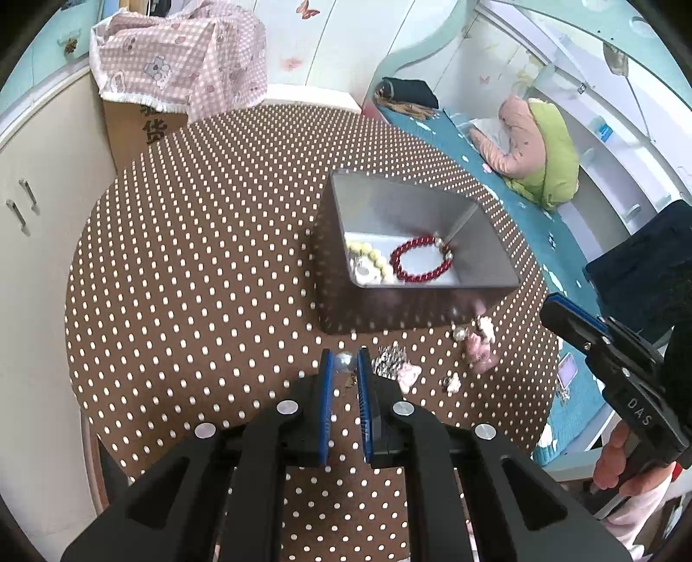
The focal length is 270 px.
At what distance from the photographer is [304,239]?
0.225m

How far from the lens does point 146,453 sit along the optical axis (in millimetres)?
107

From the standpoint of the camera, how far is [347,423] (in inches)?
6.29

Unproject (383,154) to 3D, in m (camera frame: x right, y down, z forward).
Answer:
(0.051, -0.191, 0.343)

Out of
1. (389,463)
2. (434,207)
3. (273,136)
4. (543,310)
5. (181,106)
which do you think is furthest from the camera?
(181,106)

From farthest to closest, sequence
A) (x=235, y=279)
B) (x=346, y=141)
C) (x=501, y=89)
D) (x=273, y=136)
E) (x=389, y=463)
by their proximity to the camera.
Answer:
(x=501, y=89) → (x=346, y=141) → (x=273, y=136) → (x=235, y=279) → (x=389, y=463)

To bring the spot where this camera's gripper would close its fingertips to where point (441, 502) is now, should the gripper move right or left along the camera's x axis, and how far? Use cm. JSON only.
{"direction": "right", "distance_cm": 2.1}

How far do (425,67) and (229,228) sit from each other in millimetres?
1745

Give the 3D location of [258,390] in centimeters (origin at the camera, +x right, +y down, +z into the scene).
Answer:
(-5.6, 6.3, 15.4)

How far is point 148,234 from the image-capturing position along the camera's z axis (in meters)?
0.181

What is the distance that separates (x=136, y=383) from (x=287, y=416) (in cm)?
13.2

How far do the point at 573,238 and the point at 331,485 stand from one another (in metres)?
1.886

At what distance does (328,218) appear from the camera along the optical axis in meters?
0.170

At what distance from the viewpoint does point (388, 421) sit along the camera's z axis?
0.252 ft

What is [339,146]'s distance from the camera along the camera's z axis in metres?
0.322

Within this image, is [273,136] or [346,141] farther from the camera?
[346,141]

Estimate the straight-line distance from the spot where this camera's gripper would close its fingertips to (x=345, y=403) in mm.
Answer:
54

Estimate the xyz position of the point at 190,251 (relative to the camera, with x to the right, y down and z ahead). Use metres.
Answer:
(-0.125, -0.031, 0.187)

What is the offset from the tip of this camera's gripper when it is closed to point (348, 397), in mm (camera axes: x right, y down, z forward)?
(1, 37, 38)

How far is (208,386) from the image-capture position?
145mm

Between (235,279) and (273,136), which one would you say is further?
(273,136)

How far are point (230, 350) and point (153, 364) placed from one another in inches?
2.24

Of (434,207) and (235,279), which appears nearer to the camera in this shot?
(235,279)

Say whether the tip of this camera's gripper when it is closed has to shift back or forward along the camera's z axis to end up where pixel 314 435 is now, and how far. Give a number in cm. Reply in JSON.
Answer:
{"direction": "back", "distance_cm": 5.7}

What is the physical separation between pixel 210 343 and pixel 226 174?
0.590 feet

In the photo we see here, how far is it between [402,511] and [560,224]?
71.02 inches

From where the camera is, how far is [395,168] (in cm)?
33.2
